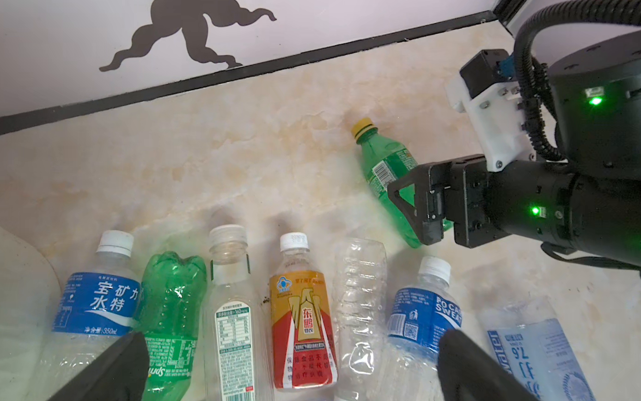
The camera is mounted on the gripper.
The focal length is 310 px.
Where along the depth axis is the spot at (490, 255), counting from the camera?
Answer: 422 mm
So how far away from us is the spot at (105, 162) in this picture?
Answer: 361 mm
If I'm looking through this camera, how far away is the spot at (7, 94)?
Answer: 348 mm
Tell me the distance between the camera and the spot at (529, 59).
Answer: 225 mm
So how far away from us is the spot at (192, 184) in this picture?
Answer: 375 mm
